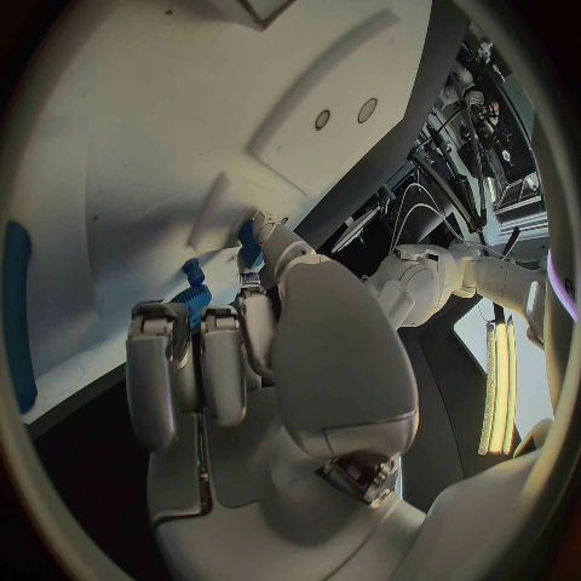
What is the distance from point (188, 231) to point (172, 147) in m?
0.05

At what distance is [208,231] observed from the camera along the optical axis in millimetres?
101

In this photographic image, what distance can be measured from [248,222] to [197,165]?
6.2 cm

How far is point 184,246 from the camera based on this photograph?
0.334ft

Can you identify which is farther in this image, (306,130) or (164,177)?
(306,130)

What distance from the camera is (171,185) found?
60mm

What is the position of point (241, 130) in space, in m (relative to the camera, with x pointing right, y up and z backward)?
(-0.022, 0.063, -0.064)

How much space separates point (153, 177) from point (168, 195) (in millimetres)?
13

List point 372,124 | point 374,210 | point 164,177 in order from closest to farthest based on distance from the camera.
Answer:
point 164,177 → point 372,124 → point 374,210

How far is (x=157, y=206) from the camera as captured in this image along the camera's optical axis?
0.204ft

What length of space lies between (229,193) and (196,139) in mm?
36

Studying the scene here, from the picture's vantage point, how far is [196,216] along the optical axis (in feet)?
0.29

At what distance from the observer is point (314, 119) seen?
0.252 ft

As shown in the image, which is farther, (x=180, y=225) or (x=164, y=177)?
(x=180, y=225)

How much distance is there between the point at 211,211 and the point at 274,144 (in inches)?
1.93

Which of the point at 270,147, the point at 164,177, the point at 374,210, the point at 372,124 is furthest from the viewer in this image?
the point at 374,210

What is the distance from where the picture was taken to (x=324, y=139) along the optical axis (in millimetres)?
101

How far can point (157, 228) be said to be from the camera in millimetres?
72

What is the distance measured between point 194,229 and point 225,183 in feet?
0.11

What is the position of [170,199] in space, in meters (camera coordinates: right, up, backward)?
(-0.058, 0.036, -0.065)

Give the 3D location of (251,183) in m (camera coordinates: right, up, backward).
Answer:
(-0.023, 0.056, -0.098)

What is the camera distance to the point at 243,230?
0.408 feet

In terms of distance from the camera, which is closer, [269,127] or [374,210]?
[269,127]
